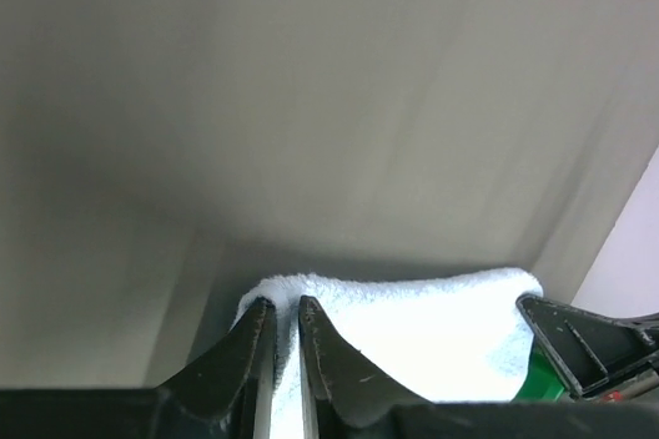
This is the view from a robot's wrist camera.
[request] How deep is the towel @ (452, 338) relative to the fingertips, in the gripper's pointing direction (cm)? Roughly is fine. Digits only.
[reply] 7
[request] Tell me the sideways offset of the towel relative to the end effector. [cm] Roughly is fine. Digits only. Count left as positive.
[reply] -11
